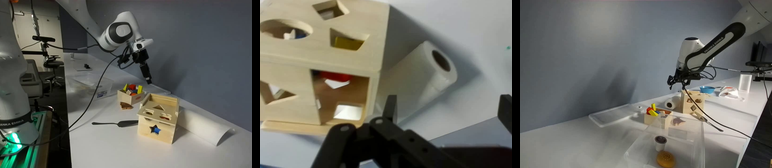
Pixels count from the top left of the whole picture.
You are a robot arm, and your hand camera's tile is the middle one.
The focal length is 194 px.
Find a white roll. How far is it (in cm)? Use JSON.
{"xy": [411, 77], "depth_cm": 30.4}
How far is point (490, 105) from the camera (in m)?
0.476
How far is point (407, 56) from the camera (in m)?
0.317
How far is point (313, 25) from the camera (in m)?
0.211
